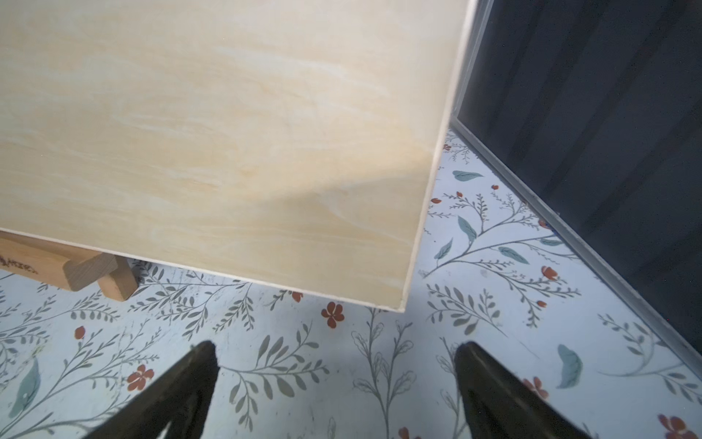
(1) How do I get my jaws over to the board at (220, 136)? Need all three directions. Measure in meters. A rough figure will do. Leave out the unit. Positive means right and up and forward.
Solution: -0.06, +0.07, +0.06
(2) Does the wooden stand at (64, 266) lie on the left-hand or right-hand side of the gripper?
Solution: left
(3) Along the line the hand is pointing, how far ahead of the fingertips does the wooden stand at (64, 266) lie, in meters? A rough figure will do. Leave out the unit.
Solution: 0.05
